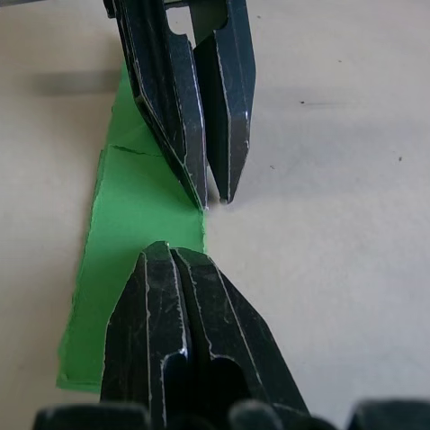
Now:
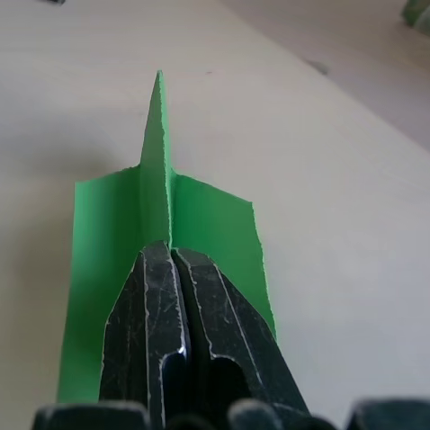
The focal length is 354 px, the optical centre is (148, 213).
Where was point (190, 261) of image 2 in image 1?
on the gripper
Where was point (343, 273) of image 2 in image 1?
out of view
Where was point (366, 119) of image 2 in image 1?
out of view
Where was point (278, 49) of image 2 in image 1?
out of view
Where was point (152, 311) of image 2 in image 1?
on the gripper
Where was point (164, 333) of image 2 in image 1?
on the gripper
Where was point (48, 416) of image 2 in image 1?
on the gripper
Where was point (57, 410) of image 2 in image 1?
on the gripper
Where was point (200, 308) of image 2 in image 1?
on the gripper
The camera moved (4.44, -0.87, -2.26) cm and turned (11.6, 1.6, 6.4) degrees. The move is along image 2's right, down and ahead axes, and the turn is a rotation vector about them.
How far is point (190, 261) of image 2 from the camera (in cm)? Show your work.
Match in image 1: it moves with the camera, so can't triangulate
Depth ≈ 8.0 cm
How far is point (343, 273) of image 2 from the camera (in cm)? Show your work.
Match in image 1: out of view, so can't triangulate
Depth ≈ 14.8 cm
